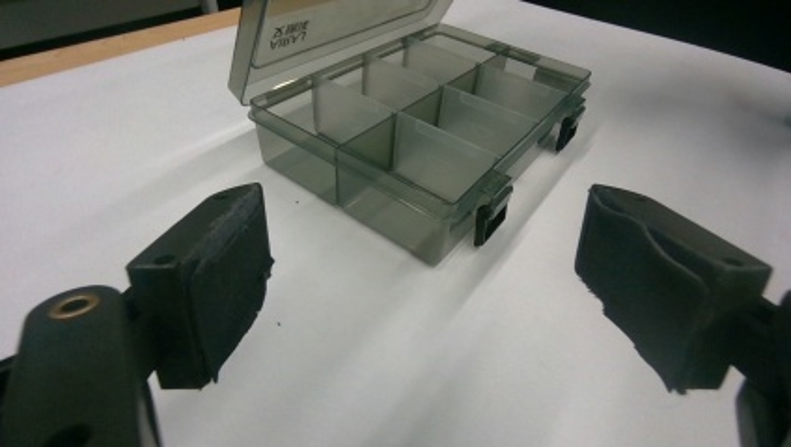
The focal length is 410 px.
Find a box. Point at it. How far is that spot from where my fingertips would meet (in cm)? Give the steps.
Where the fingertips would meet: pixel (431, 230), depth ≈ 11.2 cm
Box: pixel (402, 118), depth ≈ 22.0 cm
Ahead = object depth − fingertip depth = 22.0 − 11.2 = 10.8 cm
Right of the fingertips ≈ -0.6 cm
Down from the fingertips ≈ -5.9 cm
Distance = √(ahead² + right² + down²) = √(10.8² + (-0.6)² + (-5.9)²) = 12.3 cm
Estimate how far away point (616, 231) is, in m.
0.08
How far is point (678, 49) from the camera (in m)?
0.48
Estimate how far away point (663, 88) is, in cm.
38.8
